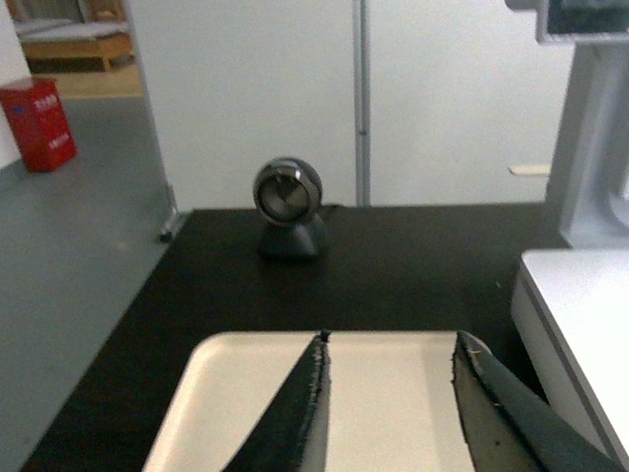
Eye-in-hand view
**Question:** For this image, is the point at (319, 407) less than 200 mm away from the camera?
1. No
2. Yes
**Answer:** 2

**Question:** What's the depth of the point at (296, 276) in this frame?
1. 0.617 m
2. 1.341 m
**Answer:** 1

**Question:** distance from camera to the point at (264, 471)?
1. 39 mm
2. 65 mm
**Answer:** 2

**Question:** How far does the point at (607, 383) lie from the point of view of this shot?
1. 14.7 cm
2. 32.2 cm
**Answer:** 2

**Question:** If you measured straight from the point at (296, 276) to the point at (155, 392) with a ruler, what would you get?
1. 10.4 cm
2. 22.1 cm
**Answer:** 2

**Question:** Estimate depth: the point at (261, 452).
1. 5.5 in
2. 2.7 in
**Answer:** 2

